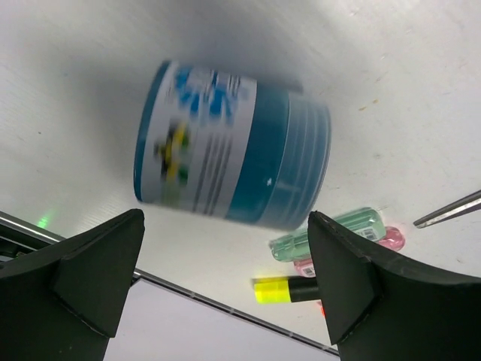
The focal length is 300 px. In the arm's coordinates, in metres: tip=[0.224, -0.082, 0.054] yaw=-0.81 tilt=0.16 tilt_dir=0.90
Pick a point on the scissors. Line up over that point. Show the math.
Scissors: pixel (470, 203)
Going straight down, the gripper lands at: (228, 160)
Gap right in the image ≈ 0.161 m
Gap up in the image ≈ -0.029 m
Image right, in the arm's axes = (cos(yaw), sin(yaw)) = (cos(-0.81), sin(-0.81)) = (0.689, -0.724)
Image up, in the arm's axes = (-sin(yaw), cos(yaw)) = (0.724, 0.689)
Move = gap right × image right + gap up × image up = 0.161 × (0.689, -0.724) + (-0.029) × (0.724, 0.689) = (0.090, -0.137) m
New position = tip + move = (0.224, -0.082) + (0.090, -0.137) = (0.314, -0.219) m
Length of the move = √(0.090² + (-0.137)²) = 0.164 m
Lined up before moving (within 0.02 m)? 0.164 ≥ 0.02, so no
